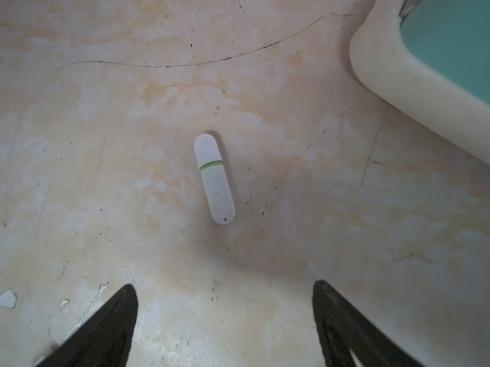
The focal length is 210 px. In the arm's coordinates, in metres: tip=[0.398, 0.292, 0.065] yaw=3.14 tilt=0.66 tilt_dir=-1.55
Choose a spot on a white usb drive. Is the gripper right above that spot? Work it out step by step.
White usb drive: at (214, 178)
Spot straight below the gripper: (226, 270)
Gap right in the image: about -0.009 m
Gap up in the image: about 0.058 m
Image right, in the arm's axes = (cos(yaw), sin(yaw)) = (cos(3.14), sin(3.14)) = (-1.000, 0.002)
Image up, in the arm's axes = (-sin(yaw), cos(yaw)) = (-0.002, -1.000)
Move = gap right * image right + gap up * image up = -0.009 * (-1.000, 0.002) + 0.058 * (-0.002, -1.000) = (0.009, -0.058) m
Goal = tip + move = (0.398, 0.292) + (0.009, -0.058) = (0.407, 0.234) m
Distance to move = sqrt(0.009^2 + (-0.058)^2) = 0.059 m
Lined up (within 0.02 m)? 0.059 >= 0.02, so no
